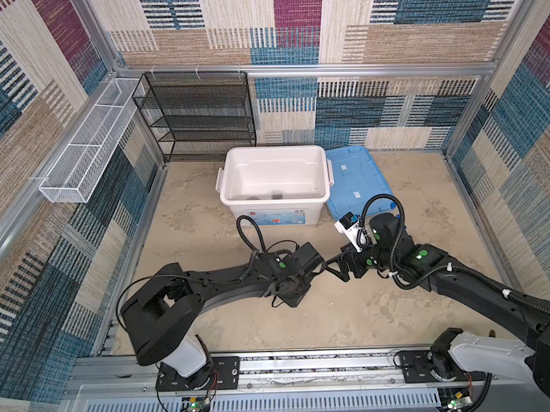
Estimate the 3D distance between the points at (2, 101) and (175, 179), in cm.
61.2
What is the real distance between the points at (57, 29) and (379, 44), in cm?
87.2
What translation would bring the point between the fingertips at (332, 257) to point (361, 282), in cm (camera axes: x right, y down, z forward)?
5.7, 3.5, -9.1
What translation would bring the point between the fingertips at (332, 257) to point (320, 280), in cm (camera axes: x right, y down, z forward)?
-2.2, 9.8, 11.3
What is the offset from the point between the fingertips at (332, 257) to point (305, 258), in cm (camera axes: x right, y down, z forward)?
-7.9, -3.1, -13.4
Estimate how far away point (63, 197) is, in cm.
67.2
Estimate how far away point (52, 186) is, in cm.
66.3
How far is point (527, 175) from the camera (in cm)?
87.0
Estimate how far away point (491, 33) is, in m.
0.917
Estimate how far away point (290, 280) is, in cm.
61.8
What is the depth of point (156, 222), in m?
1.046
